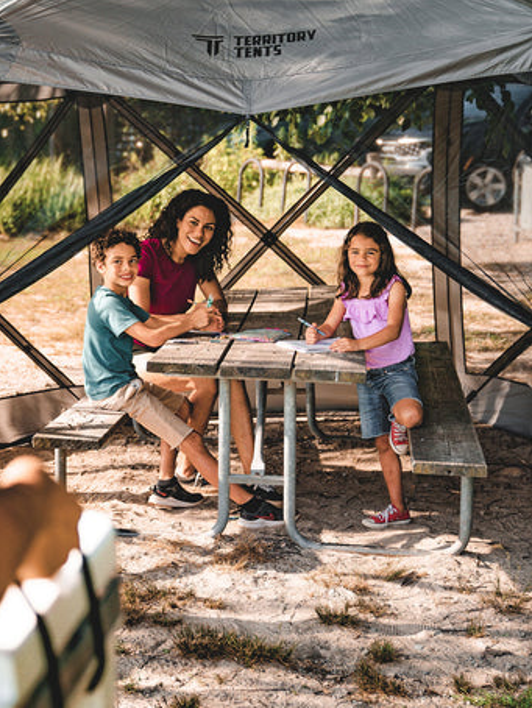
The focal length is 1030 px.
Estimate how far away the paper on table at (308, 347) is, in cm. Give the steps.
Endpoints: (275, 344), (333, 342)
Actual span ≈ 29.1 cm
Apparent span = √((333 − 275)² + (344 − 342)²) = 58 px
Distance = focal length × actual span ÷ apparent span = 1030 × 29.1 ÷ 58 = 516.8 cm
